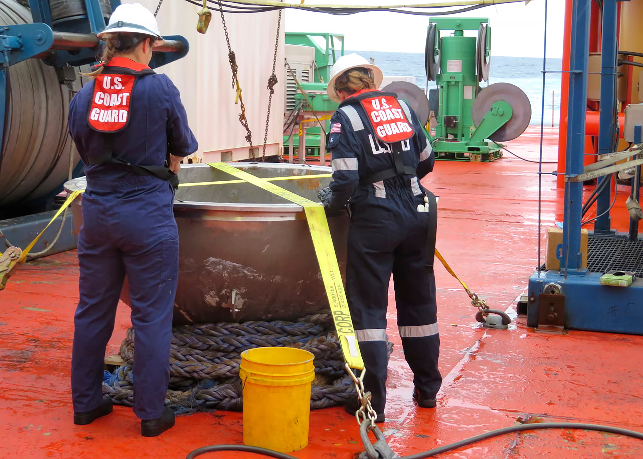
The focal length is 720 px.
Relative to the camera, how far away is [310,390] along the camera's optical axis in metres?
3.30

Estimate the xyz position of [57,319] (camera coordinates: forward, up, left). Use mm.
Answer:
(5121, -636, 1876)

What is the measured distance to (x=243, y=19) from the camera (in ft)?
33.0

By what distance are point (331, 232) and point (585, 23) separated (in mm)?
2443

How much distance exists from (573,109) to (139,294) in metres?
3.33

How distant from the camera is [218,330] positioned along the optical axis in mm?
3801

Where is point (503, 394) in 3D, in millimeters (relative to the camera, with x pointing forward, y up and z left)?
(3871, -887, -975)

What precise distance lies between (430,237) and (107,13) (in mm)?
4334

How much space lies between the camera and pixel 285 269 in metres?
3.71

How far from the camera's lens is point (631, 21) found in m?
8.31

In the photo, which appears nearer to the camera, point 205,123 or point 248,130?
point 248,130

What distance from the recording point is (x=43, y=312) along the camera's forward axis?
207 inches

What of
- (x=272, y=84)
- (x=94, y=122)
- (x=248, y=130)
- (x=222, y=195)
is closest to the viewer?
(x=94, y=122)

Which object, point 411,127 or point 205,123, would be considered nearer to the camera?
point 411,127

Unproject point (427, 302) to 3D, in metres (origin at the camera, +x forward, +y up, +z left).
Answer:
(3.69, -0.37, -0.54)

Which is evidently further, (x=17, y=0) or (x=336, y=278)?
(x=17, y=0)

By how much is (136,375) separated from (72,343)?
1133 mm

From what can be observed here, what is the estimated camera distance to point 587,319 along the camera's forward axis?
503 cm

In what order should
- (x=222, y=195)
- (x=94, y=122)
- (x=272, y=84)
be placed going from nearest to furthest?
(x=94, y=122) < (x=222, y=195) < (x=272, y=84)

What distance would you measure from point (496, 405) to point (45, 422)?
7.33 ft

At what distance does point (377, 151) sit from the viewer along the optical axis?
3.52m

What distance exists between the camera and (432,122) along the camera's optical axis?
16766 millimetres

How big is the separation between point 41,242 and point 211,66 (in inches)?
128
